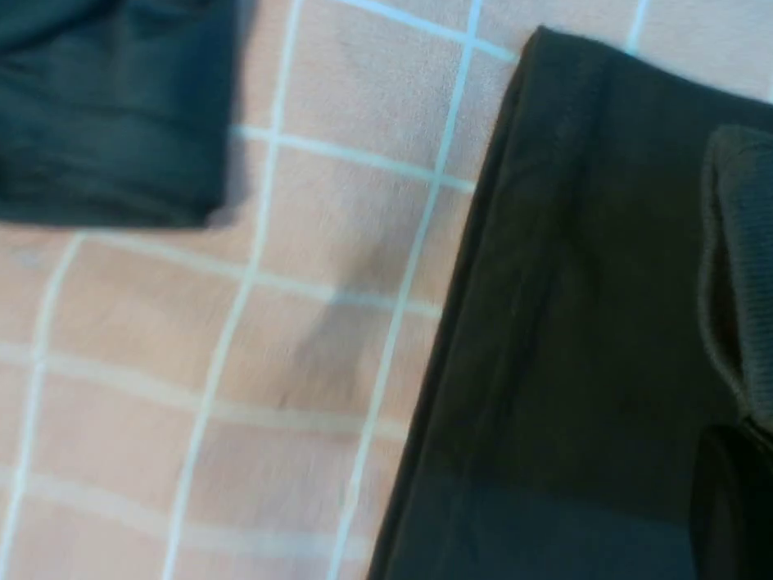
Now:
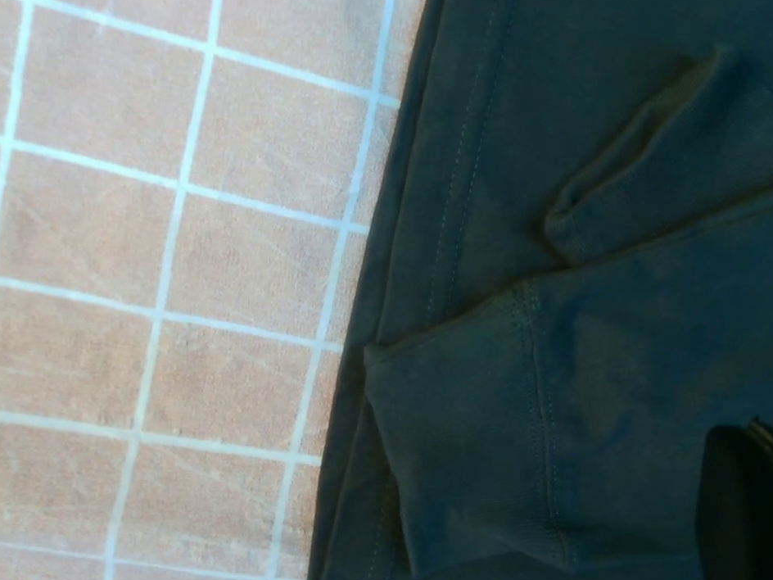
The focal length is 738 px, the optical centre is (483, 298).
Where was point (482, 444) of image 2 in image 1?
out of view
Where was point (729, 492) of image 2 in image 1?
on the gripper
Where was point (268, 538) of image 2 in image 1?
out of view
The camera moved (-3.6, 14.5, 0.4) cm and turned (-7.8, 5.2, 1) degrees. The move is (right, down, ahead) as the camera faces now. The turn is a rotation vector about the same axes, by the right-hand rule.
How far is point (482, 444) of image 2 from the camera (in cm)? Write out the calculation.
Match in image 1: out of view, so can't triangulate
Estimated depth ≈ 24.8 cm
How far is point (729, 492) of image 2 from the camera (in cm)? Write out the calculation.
Match in image 1: it moves with the camera, so can't triangulate
Estimated depth ≈ 10.3 cm
